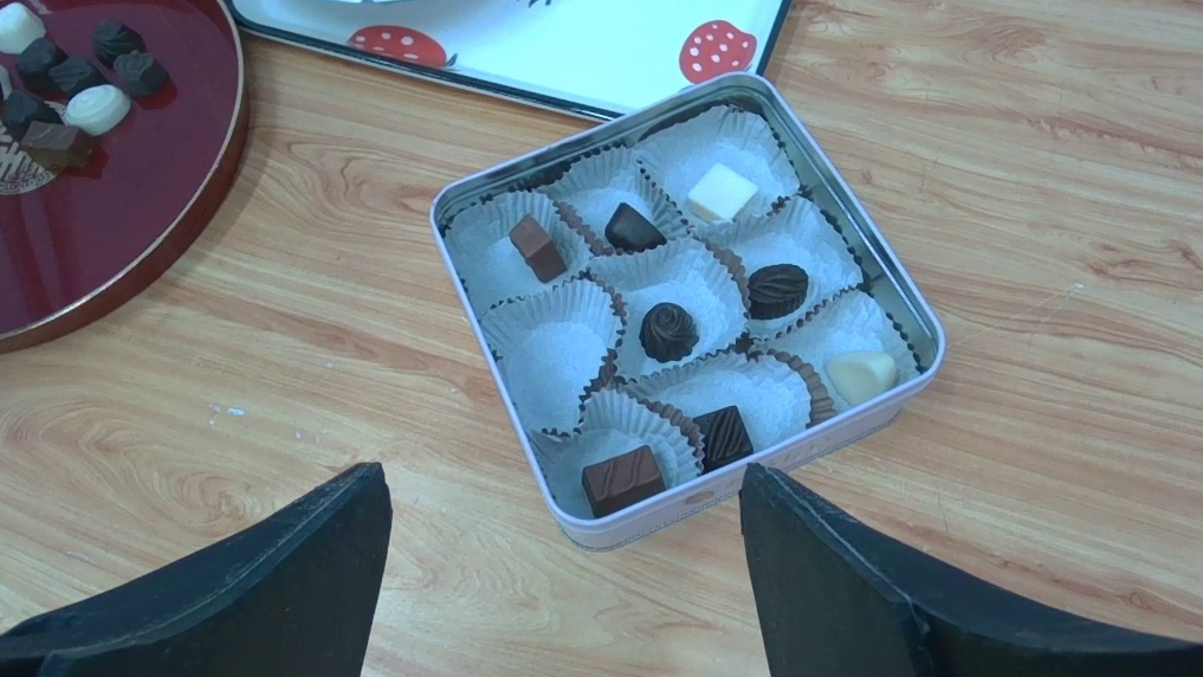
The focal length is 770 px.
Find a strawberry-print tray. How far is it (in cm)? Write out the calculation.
Location: (583, 45)
Endpoints: (302, 46), (773, 46)
Apparent size = 773 - 302 = 471 px
Physical size ≈ 28.8 cm
Distance from the camera = focal length · physical size / apparent size = 770 · 28.8 / 471 = 47.1 cm
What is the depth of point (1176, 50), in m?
0.429
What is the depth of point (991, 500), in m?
0.350
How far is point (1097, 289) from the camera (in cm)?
38.1
